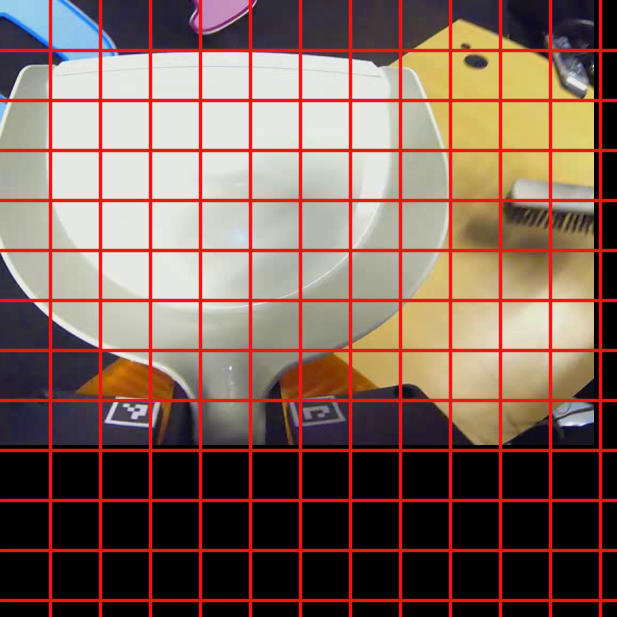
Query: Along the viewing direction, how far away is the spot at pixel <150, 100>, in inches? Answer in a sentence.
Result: The spot at pixel <150, 100> has a depth from the camera of 5.1 inches.
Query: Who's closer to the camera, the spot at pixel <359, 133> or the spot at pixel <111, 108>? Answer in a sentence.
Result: Of the spot at pixel <359, 133> and the spot at pixel <111, 108>, the lower depth value goes to the spot at pixel <111, 108>.
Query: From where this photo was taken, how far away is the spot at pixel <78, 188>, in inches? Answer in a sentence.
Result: In camera coordinates, the spot at pixel <78, 188> has a depth of 4.8 inches.
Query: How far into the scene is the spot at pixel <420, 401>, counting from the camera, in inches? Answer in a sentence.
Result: The estimated depth of the spot at pixel <420, 401> from the camera is 3.1 inches.
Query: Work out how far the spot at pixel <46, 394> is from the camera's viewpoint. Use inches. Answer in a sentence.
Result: The camera's distance to the spot at pixel <46, 394> comes out to 2.4 inches.
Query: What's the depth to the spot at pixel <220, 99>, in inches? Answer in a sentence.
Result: The camera sees the spot at pixel <220, 99> at a depth of 5.3 inches.
